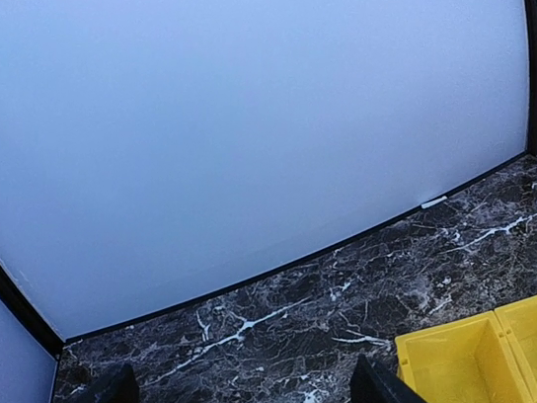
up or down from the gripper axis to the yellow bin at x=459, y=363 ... down
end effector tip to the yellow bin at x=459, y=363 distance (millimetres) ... 368
